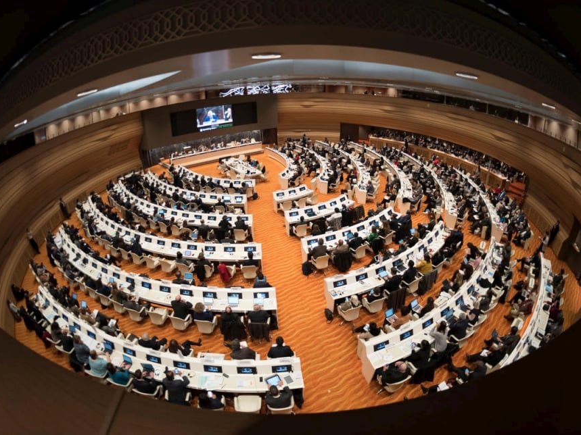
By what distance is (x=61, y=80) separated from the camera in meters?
3.14

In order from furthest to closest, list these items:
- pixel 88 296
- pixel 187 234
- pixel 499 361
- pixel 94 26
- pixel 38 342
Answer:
pixel 187 234 → pixel 88 296 → pixel 38 342 → pixel 499 361 → pixel 94 26

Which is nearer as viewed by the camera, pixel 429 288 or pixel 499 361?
pixel 499 361

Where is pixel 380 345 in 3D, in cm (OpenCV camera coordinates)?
(194, 277, 844)

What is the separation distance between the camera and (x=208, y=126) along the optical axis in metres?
25.5

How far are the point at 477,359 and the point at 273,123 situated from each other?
22.2m

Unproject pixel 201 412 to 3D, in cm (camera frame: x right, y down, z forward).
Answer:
(-41, 90, 180)

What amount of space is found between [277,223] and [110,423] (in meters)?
14.5

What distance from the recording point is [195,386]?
24.6 feet

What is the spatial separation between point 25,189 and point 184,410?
14826 millimetres

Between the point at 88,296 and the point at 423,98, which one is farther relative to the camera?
the point at 423,98

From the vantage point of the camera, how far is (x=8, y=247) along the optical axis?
40.6 ft

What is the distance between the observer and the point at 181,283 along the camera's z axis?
1085cm

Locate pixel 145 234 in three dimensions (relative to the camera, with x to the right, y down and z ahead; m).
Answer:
(-5.10, 0.58, 13.68)

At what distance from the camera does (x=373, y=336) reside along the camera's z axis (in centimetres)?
888

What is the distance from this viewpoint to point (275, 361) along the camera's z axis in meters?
7.86

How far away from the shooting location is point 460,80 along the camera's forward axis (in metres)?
10.3

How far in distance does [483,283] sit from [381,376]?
437 centimetres

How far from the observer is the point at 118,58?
305 centimetres

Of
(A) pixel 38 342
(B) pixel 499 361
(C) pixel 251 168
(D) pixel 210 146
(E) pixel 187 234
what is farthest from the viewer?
(D) pixel 210 146

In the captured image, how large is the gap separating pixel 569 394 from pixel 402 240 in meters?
12.3

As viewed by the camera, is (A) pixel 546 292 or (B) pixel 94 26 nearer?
(B) pixel 94 26

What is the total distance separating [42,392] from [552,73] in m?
4.15
